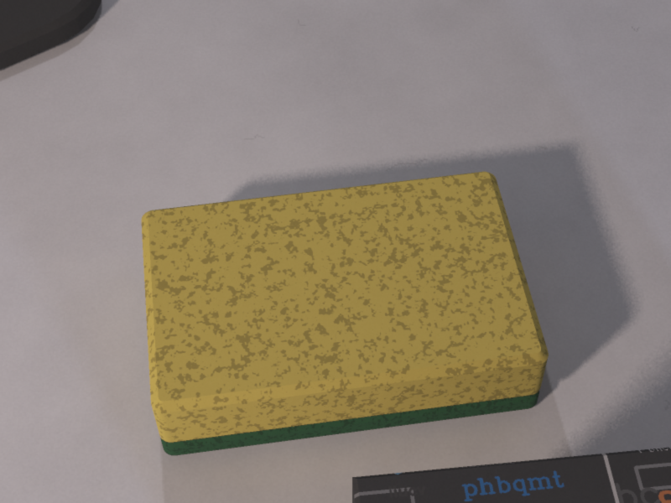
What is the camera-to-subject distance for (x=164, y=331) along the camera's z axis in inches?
11.24

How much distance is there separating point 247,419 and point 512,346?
0.217ft

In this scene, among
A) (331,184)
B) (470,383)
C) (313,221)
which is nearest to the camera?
(470,383)

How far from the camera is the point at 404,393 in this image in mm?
283

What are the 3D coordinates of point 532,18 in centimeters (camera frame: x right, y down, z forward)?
(6.5, -7.7, 38.9)

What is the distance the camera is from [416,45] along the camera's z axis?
38.2 centimetres

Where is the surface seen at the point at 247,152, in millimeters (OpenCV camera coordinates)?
(-27, -30, 354)

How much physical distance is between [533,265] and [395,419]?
0.065 meters

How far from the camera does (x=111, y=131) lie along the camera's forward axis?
0.360 m

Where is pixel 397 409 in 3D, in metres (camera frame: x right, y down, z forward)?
(0.015, 0.039, 0.288)

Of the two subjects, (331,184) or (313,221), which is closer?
(313,221)

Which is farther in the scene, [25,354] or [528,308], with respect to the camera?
[25,354]

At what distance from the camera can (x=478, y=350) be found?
0.281 meters

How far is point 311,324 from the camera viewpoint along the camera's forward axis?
0.286 metres

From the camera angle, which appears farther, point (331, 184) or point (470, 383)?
point (331, 184)

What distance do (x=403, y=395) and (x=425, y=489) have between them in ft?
0.285

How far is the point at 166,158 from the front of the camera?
1.158 ft

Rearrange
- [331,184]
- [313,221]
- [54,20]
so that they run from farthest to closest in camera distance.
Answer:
[54,20] > [331,184] > [313,221]

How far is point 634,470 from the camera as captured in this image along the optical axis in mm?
198

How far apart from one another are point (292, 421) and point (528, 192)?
106 mm

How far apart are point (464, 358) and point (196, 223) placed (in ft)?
0.260

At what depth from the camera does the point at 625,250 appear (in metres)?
0.330
